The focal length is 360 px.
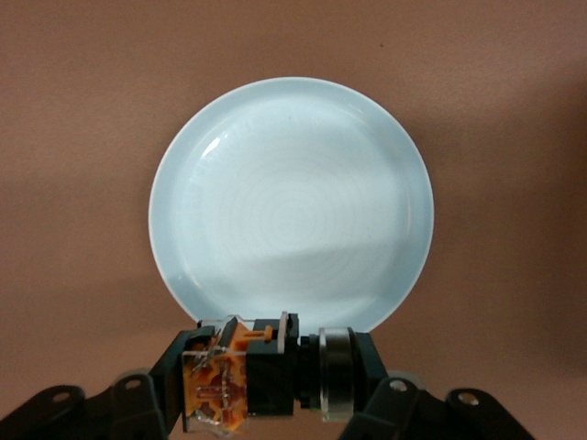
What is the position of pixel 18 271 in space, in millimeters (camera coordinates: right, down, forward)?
(-194, 34, 247)

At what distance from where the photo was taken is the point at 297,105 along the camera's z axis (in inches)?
8.97

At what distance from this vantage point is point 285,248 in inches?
9.88

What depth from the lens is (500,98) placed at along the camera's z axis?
0.24m

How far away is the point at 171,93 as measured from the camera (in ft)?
0.75

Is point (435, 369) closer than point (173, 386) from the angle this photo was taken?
No

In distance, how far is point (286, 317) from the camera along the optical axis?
5.77 inches

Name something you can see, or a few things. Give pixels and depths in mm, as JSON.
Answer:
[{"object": "orange switch", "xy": [249, 376], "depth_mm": 125}, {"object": "plate", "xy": [293, 203], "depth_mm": 245}]

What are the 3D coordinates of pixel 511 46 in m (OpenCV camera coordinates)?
(0.144, -0.119, 0.236)

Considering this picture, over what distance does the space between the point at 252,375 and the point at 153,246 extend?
0.434ft

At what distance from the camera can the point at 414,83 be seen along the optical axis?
0.777 feet

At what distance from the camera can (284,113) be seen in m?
0.23

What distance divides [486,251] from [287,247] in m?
0.15

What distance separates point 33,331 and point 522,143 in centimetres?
37.8

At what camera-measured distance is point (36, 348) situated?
0.855 feet

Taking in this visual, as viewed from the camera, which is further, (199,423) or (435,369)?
(435,369)

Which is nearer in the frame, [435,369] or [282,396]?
[282,396]

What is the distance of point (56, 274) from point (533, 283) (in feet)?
1.17
